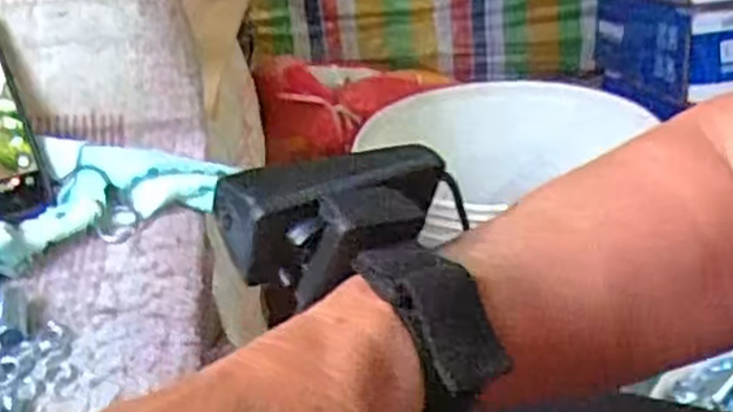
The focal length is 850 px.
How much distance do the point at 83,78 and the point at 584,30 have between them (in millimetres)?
1001

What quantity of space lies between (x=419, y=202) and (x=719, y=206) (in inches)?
3.89

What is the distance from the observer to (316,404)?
7.77 inches

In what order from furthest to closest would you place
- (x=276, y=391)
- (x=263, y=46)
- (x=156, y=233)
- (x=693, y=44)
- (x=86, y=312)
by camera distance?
(x=263, y=46)
(x=693, y=44)
(x=156, y=233)
(x=86, y=312)
(x=276, y=391)

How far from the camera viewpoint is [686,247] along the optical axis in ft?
0.907

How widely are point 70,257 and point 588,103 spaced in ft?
2.138

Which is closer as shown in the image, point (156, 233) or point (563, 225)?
point (563, 225)

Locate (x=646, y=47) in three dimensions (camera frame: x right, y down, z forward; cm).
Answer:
(38.4, -21.8, 120.3)

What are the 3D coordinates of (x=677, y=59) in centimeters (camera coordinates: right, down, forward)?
(39.0, -18.5, 110.2)

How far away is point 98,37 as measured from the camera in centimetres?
53.8

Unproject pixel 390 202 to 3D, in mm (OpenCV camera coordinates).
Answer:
(7, -1, 257)

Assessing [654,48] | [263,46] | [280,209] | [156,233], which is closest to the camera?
[280,209]

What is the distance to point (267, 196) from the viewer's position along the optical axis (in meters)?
0.246

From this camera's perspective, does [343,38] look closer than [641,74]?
No

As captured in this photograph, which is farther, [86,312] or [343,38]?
[343,38]

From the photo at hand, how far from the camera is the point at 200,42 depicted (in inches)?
33.24

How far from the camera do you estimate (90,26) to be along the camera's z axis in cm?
53.8

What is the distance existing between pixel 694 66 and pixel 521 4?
0.356 meters

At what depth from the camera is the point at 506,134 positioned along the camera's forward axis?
966 millimetres

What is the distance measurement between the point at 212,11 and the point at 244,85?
0.317ft

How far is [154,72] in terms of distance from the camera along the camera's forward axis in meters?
0.541

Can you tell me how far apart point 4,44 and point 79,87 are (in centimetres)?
5.7

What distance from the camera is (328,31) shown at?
1382mm
